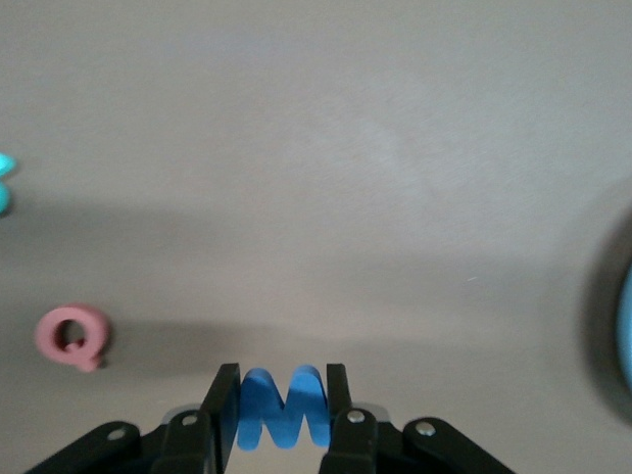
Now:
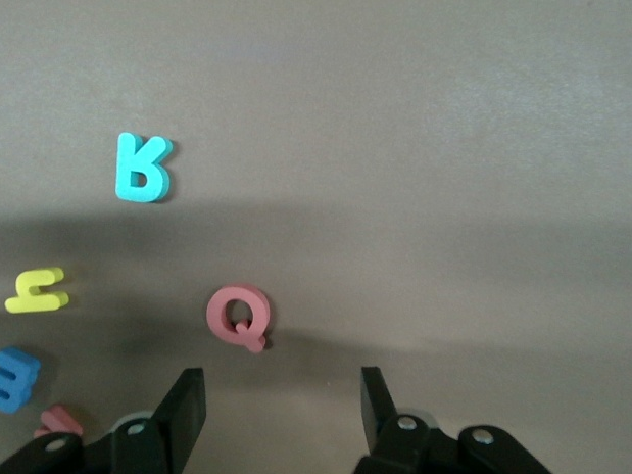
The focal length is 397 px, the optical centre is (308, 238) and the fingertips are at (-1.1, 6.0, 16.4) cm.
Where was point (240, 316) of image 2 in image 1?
[75, 335]
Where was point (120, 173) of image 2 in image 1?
out of view
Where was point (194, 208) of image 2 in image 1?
[33, 226]
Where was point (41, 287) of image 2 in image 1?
out of view
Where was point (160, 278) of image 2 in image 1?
out of view
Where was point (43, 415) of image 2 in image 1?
out of view
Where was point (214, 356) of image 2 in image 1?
[40, 375]
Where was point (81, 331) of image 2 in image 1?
out of view
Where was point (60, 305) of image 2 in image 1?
out of view
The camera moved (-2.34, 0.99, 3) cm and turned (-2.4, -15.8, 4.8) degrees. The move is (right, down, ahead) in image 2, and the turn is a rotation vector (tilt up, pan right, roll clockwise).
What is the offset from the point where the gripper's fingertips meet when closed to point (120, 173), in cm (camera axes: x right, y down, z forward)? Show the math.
Match in image 1: out of view, so can't triangulate
Depth by eye ≈ 19.8 cm
Right of the camera = (x - centre x) · depth / focal length = (120 - 308) · 19.8 / 397 = -9.4 cm
Down from the camera = (y - centre y) · depth / focal length = (173 - 238) · 19.8 / 397 = -3.2 cm
From the fingertips = (right, down, depth) - fingertips = (-9.4, -3.2, 19.8) - (-1.1, 6.0, 16.4) = (-8.3, -9.2, 3.4) cm
Between the fingers? no
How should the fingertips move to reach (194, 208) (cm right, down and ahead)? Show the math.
Match in image 1: (33, 226)
Lens distortion: small, but the point shifts too little to triangulate reliably
Depth by eye ≈ 20.6 cm
Right of the camera = (x - centre x) · depth / focal length = (194 - 308) · 20.6 / 397 = -5.9 cm
Down from the camera = (y - centre y) · depth / focal length = (208 - 238) · 20.6 / 397 = -1.6 cm
From the fingertips = (right, down, depth) - fingertips = (-5.9, -1.6, 20.6) - (-1.1, 6.0, 16.4) = (-4.8, -7.6, 4.2) cm
Between the fingers? no
